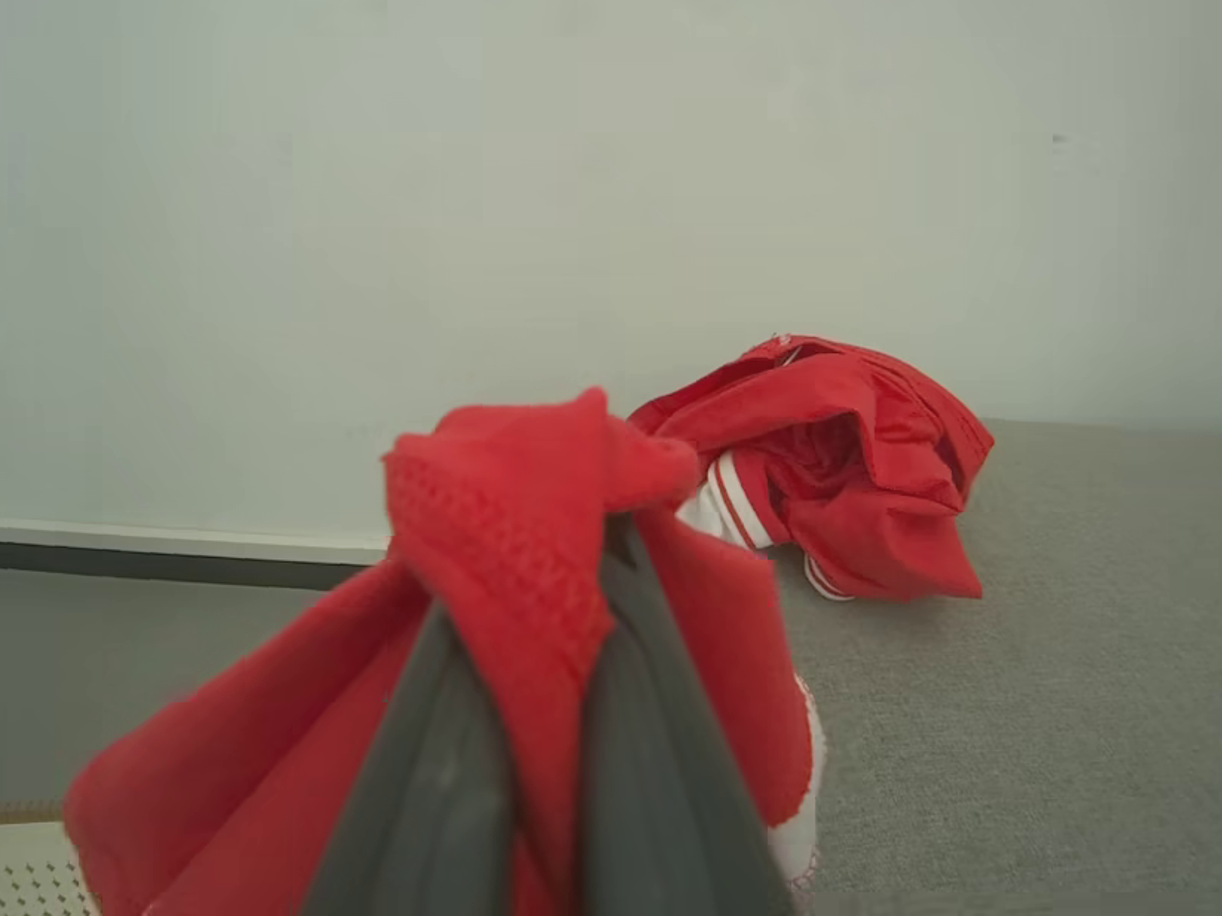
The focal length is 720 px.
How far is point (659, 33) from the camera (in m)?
0.55
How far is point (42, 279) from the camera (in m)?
0.63
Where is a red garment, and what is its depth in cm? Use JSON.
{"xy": [857, 446], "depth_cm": 33.7}
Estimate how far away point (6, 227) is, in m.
0.61
